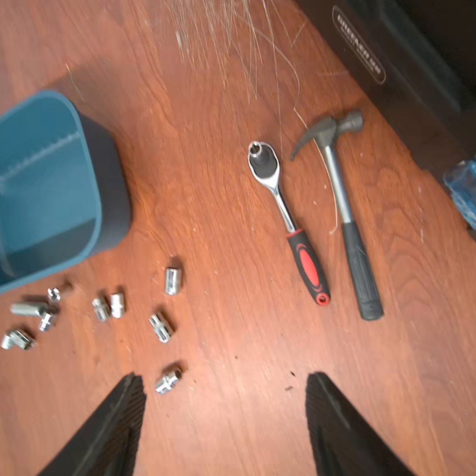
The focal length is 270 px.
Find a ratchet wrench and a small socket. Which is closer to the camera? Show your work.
Ratchet wrench: pixel (262, 158), depth ≈ 24.5 cm
Small socket: pixel (161, 326), depth ≈ 29.6 cm
Comparison: 24.5 < 29.6
Closer to the camera: ratchet wrench
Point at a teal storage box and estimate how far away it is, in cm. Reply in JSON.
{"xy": [28, 204], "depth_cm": 35.9}
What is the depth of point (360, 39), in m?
0.171
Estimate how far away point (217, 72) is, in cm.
27.9
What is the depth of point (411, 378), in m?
0.240
